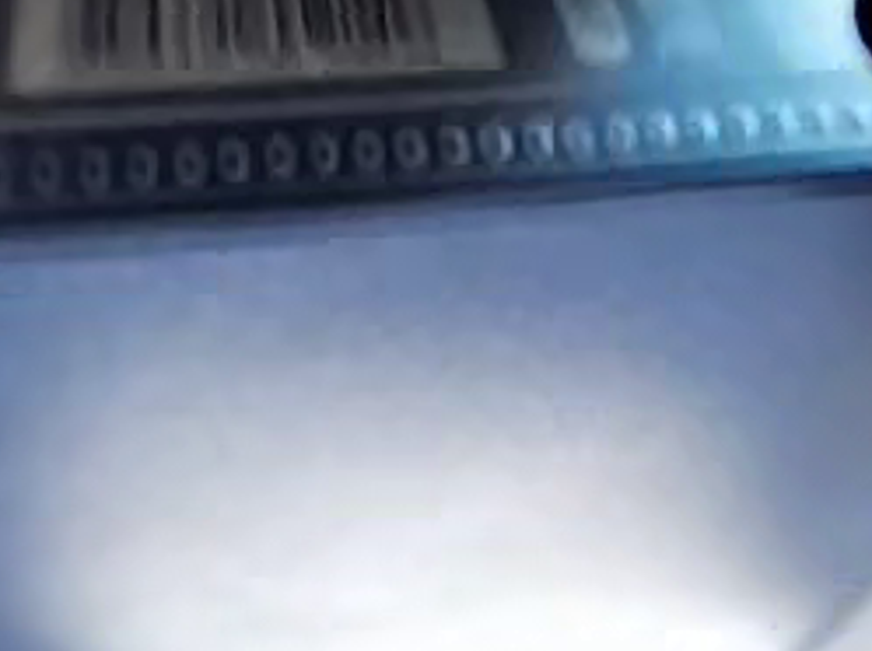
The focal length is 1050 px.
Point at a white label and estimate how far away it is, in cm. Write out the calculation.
Position in the image: (110, 19)
Endpoints: (14, 22), (490, 8)
Size in the image = √((490 − 14)² + (22 − 8)²) = 476 px
True size ≈ 3.9 cm
Depth = focal length × true size / size in the image = 1050 × 3.9 / 476 = 8.6 cm
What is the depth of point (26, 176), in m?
0.076
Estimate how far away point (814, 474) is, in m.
0.113
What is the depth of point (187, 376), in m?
0.085
